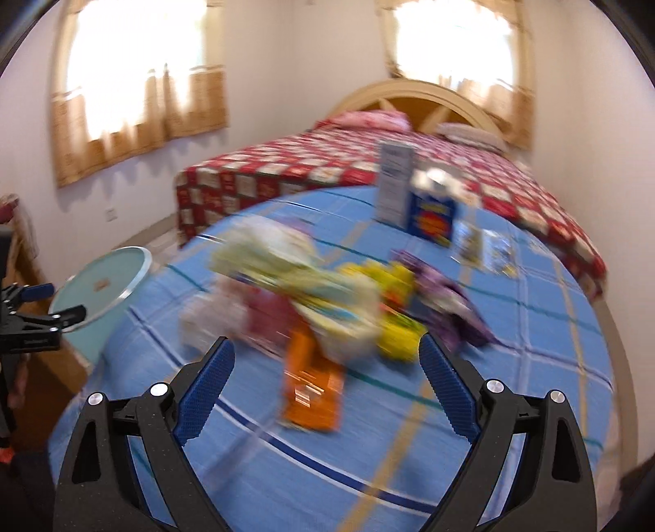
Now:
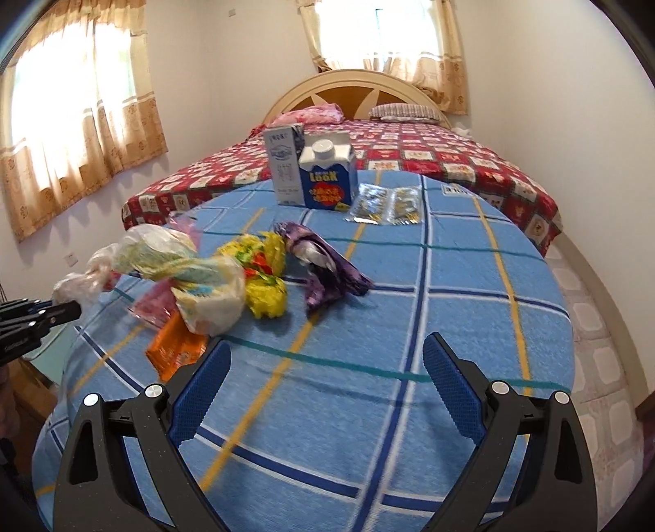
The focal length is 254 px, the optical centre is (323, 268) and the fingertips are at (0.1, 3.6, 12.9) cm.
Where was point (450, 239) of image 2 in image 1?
[538, 300]
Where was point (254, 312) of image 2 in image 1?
[383, 347]
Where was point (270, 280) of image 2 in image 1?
[401, 316]
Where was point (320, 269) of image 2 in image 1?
[459, 320]
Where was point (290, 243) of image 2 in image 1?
[425, 284]
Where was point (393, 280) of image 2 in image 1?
[499, 334]
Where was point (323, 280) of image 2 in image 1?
[456, 329]
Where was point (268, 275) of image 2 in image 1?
[395, 309]
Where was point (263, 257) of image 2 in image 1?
[389, 289]
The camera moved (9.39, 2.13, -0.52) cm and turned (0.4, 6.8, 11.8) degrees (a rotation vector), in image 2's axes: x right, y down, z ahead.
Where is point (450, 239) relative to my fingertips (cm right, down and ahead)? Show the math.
Same point in image 1: (538, 300)
Lens distortion: too large to triangulate
Depth ≈ 25.5 cm
Right of the camera ≈ 14.1 cm
Down from the camera ≈ -3.3 cm
From the fingertips = (right, down, depth) - fingertips = (14.1, -3.3, 25.5) - (0.1, 3.6, 12.9) = (14.0, -6.9, 12.6) cm
Is that point where the fingertips would close? no
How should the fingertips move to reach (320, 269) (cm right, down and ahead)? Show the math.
Same point in image 1: (459, 320)
Lens distortion: too large to triangulate
Depth ≈ 19.5 cm
Right of the camera = (x - centre x) * depth / focal length = (320 - 323) * 19.5 / 254 = -0.2 cm
Down from the camera = (y - centre y) * depth / focal length = (269 - 268) * 19.5 / 254 = 0.1 cm
From the fingertips = (right, down, depth) - fingertips = (-0.2, 0.1, 19.5) - (0.1, 3.6, 12.9) = (-0.3, -3.5, 6.6) cm
Is that point where the fingertips would close? no
